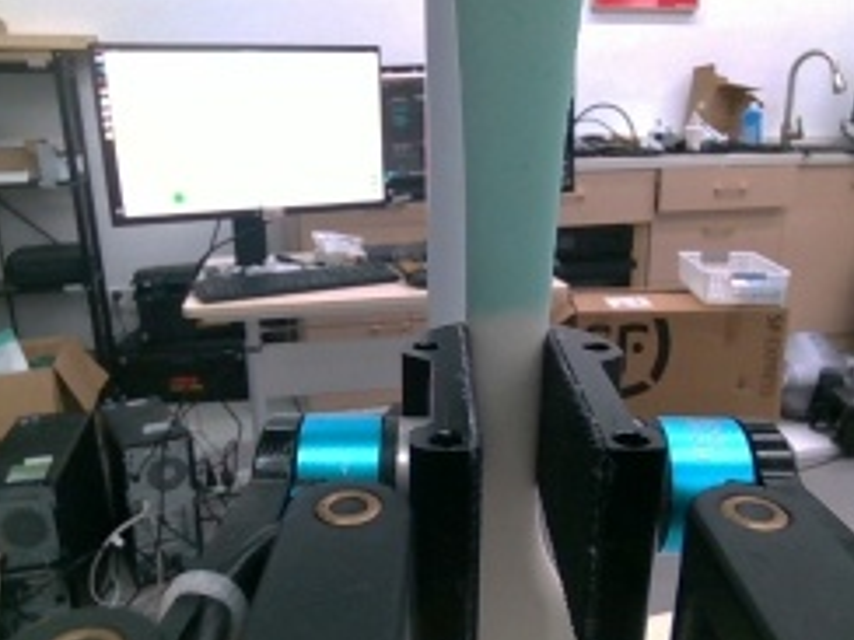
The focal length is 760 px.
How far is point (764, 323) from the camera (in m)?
1.836
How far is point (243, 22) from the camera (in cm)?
274.4
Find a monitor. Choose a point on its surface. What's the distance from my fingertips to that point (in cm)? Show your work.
Where the fingertips would meet: pixel (495, 406), depth ≈ 11.4 cm
Monitor: pixel (243, 124), depth ≈ 164.9 cm
Forward = object depth − fingertip depth = 164.9 − 11.4 = 153.5 cm
Right of the fingertips ≈ -41.7 cm
Down from the fingertips ≈ -51.3 cm
Total distance = √(forward² + right² + down²) = √(153.5² + (-41.7)² + (-51.3)²) = 167.1 cm
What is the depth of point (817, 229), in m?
2.985
